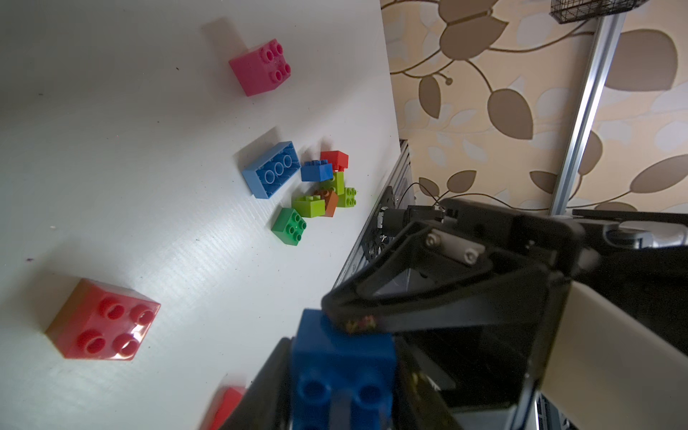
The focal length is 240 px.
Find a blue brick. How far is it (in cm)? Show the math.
Pixel: (342, 356)
Edge pixels: (290, 369), (395, 369)
Size in the image = 395 - 290 = 105 px
Actual size ~ 3.3 cm
Depth = focal length * actual size / size in the image = 240 * 3.3 / 105 = 7.5 cm
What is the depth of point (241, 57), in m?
0.22
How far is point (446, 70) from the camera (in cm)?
60.9
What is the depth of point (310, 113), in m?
0.33
